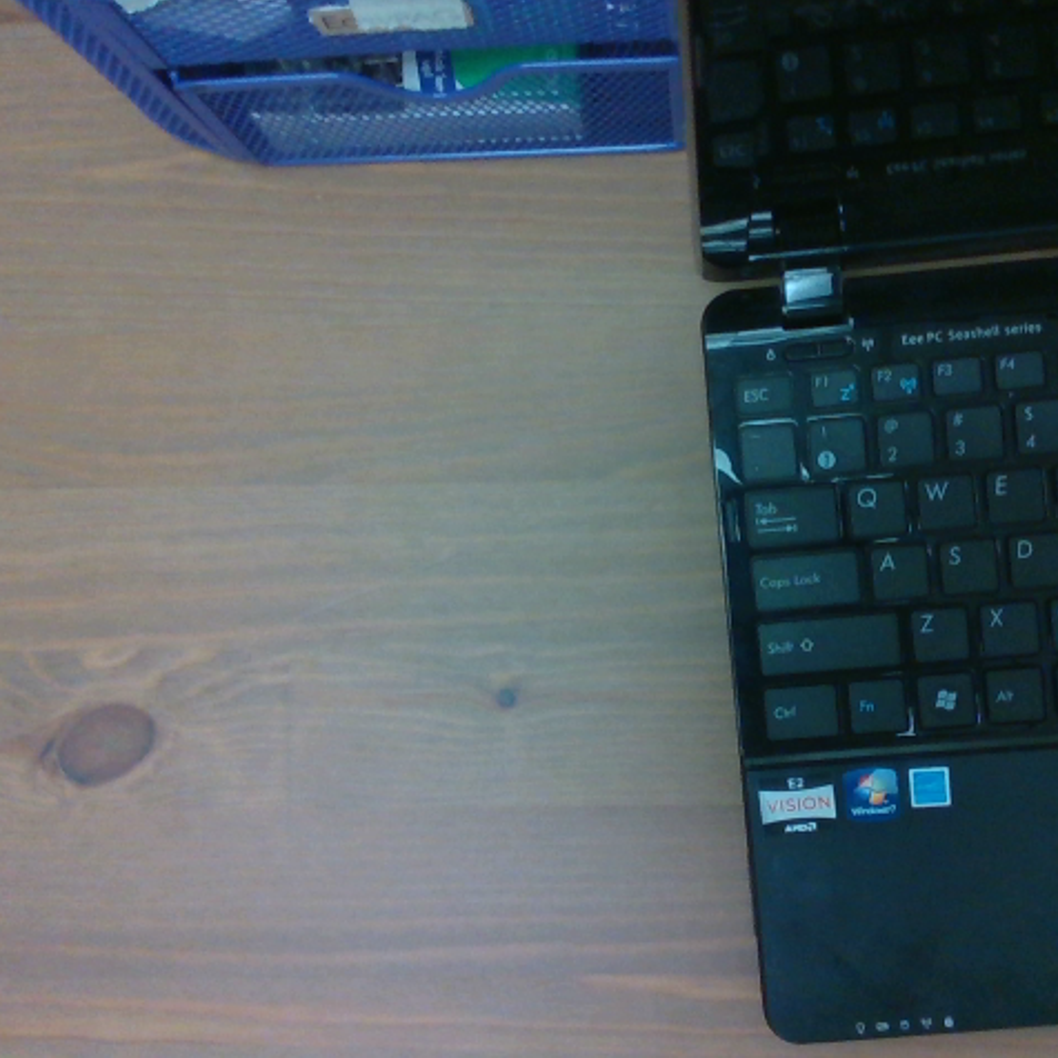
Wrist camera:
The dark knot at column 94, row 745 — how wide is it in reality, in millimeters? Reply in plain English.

The physical width of the dark knot at column 94, row 745 comes out to 26 mm.

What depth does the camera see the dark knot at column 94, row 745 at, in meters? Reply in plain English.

From the viewpoint of this photo, the dark knot at column 94, row 745 is 0.361 m away.

